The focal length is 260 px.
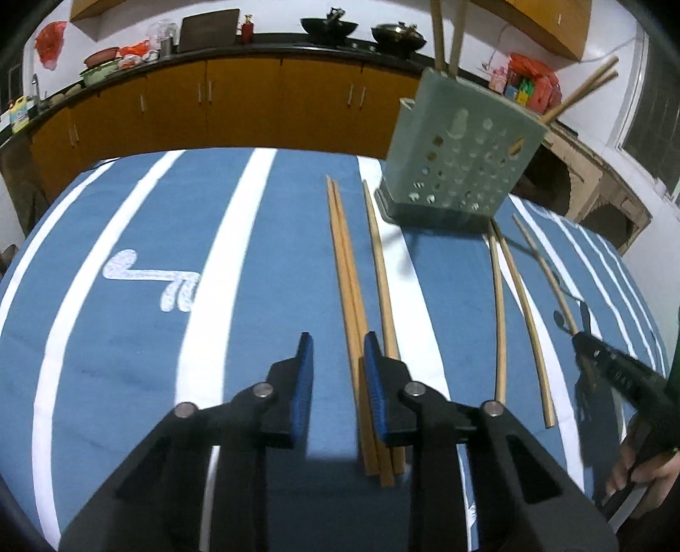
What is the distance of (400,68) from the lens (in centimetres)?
94.6

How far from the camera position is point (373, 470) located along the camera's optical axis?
0.11 m

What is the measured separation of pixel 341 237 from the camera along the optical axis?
212 mm

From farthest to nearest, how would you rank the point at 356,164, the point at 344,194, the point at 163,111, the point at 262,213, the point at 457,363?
1. the point at 163,111
2. the point at 356,164
3. the point at 344,194
4. the point at 262,213
5. the point at 457,363

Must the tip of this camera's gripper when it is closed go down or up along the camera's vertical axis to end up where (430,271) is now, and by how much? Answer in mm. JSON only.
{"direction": "up", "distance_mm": 39}

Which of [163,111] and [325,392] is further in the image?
[163,111]

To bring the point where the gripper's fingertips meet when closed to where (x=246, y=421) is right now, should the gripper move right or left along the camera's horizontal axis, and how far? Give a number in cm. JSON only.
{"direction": "left", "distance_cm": 2.6}

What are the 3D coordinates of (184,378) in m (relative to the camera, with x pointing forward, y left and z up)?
(0.122, 0.089, -0.058)

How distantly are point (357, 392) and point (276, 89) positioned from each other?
135.1 cm

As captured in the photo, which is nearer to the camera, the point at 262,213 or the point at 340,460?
the point at 340,460

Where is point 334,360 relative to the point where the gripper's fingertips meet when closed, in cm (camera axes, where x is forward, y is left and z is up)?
(1.7, 0.3, -1.4)

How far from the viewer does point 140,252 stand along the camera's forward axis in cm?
17.0

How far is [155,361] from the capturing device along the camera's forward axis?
0.12 meters

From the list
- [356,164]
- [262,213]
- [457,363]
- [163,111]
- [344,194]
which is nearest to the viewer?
[457,363]

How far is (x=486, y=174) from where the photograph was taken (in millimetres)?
203

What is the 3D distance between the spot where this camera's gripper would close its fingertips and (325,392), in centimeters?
3.0

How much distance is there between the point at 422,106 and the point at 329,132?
1.25m

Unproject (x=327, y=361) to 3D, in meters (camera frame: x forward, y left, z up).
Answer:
(0.146, 0.007, -0.050)

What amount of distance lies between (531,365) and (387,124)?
4.470 feet

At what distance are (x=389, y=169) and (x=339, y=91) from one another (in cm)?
114.8

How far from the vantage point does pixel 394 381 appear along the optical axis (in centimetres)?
8.4

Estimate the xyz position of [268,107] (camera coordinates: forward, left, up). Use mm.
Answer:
(1083, 357, 856)

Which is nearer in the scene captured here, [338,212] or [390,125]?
[338,212]

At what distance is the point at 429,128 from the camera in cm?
16.6

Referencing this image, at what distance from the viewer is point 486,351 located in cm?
16.6

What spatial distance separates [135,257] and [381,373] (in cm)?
20.6

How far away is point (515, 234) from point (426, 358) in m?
0.24
